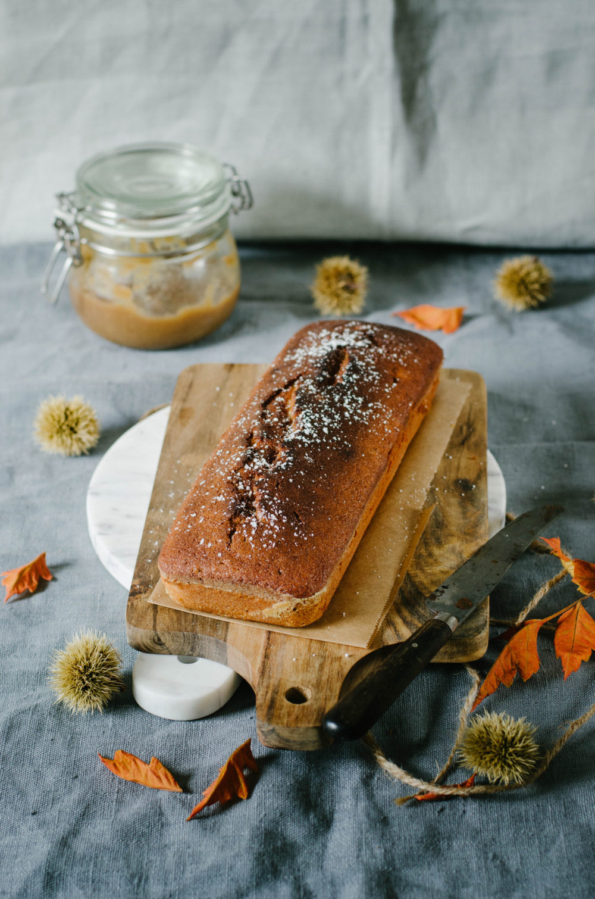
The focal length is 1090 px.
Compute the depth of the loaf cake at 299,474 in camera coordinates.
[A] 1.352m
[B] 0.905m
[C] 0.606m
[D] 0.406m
C

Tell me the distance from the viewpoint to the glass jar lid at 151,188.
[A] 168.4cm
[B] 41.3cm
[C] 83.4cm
C

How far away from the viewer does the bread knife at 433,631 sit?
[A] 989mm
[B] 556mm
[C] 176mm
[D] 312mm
B

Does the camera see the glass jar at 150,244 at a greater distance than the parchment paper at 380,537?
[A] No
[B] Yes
B

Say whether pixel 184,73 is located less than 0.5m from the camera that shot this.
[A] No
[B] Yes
A

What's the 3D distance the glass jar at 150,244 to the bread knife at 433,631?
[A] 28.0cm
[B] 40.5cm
B

